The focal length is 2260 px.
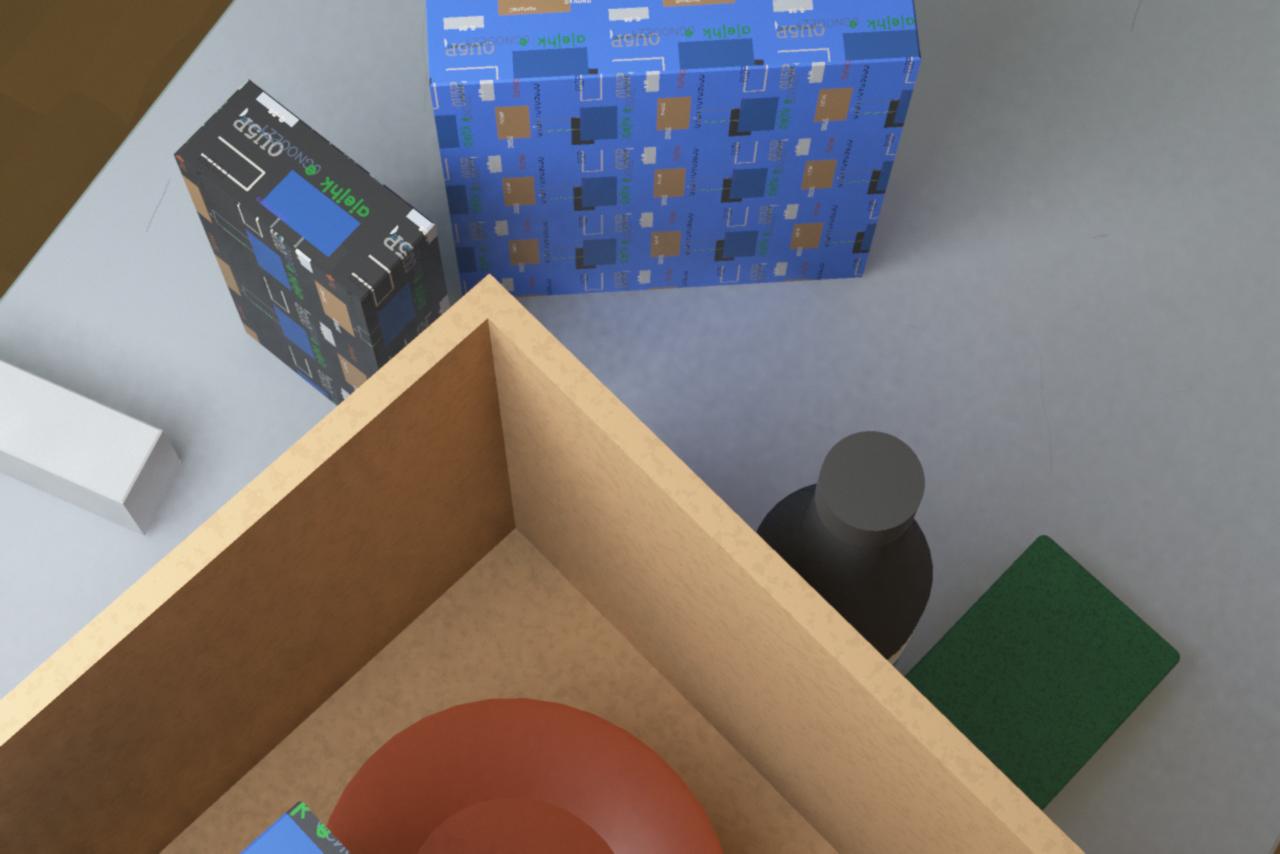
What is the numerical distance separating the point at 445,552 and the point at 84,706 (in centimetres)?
19.6

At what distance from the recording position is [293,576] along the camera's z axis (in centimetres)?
71.2

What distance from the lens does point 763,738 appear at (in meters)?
0.79

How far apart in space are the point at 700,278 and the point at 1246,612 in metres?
0.25

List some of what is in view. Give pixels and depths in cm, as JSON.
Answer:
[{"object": "sponge", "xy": [1043, 669], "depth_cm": 83.6}]

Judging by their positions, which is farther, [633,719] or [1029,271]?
[1029,271]

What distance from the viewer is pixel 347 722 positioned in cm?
85.0

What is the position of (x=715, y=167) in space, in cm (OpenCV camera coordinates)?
(2.7, -9.3, 80.9)

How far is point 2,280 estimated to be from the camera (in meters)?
1.78

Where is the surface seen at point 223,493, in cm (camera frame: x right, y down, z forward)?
(-16.3, 2.6, 88.2)

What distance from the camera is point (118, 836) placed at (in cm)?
77.7

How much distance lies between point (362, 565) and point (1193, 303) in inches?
14.41

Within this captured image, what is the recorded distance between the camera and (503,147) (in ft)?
2.57

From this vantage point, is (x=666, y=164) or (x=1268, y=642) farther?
(x=1268, y=642)

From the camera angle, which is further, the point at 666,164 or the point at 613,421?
the point at 666,164

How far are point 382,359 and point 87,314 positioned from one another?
17.7 centimetres

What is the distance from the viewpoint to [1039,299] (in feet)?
3.00

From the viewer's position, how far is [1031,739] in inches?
32.58
